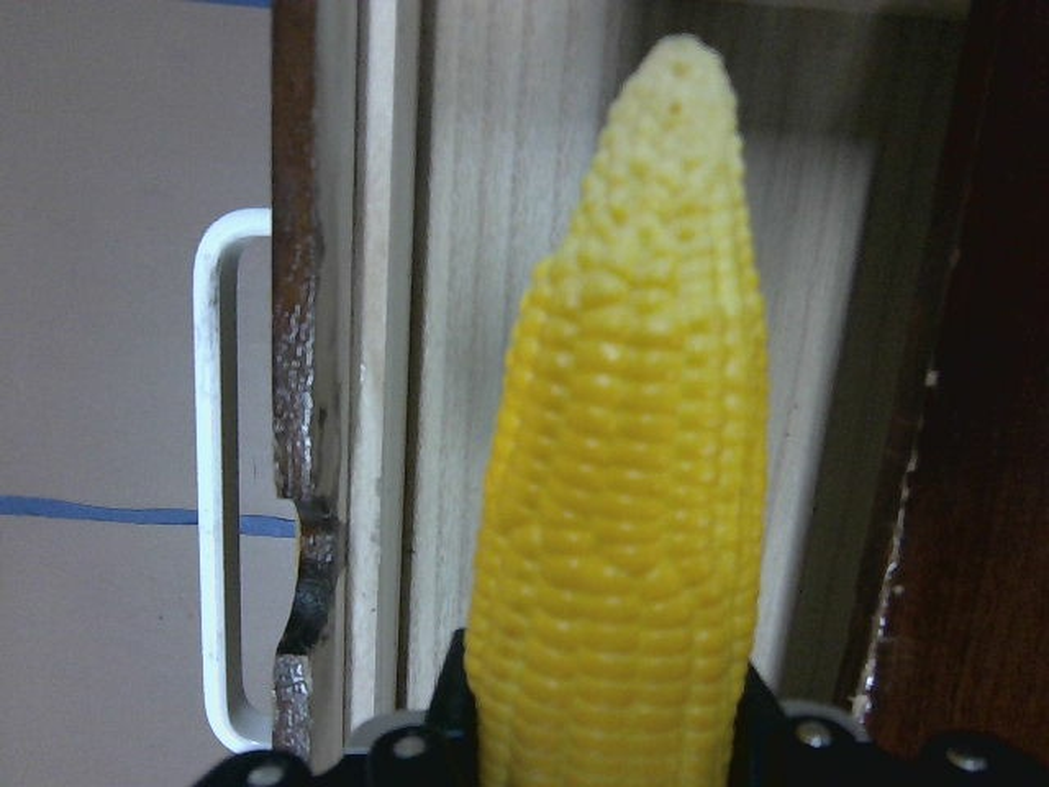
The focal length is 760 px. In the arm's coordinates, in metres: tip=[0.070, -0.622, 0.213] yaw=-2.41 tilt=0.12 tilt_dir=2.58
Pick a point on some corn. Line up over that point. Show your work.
Corn: pixel (610, 635)
Going straight down, the gripper lands at: (539, 416)
Gap right in the picture ~ -0.001 m
Gap up in the picture ~ 0.030 m (measured parallel to the ground, though from here the point appears below the landing spot)
Picture right, in the arm's axes = (cos(yaw), sin(yaw)) = (cos(-2.41), sin(-2.41)) = (-0.744, -0.668)
Picture up, in the arm's axes = (-sin(yaw), cos(yaw)) = (0.668, -0.744)
Move = gap right * picture right + gap up * picture up = -0.001 * (-0.744, -0.668) + 0.030 * (0.668, -0.744) = (0.021, -0.022) m
New position = tip + move = (0.070, -0.622) + (0.021, -0.022) = (0.091, -0.644) m
Length of the move = sqrt(0.021**2 + (-0.022)**2) = 0.030 m
Lined up before moving (within 0.02 m)? 0.030 >= 0.02, so no
